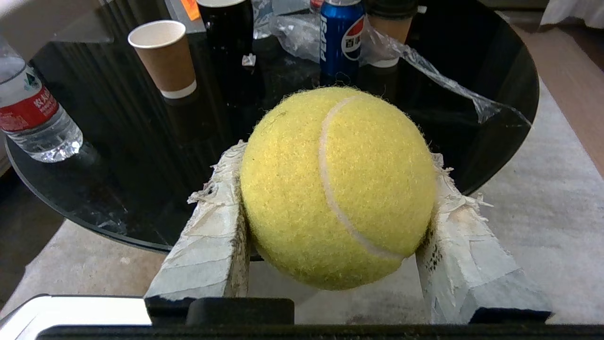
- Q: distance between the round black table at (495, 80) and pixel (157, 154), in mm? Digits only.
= 526
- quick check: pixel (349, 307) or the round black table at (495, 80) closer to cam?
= round black table at (495, 80)
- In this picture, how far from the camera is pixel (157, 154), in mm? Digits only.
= 409
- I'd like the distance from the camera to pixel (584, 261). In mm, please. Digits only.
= 721
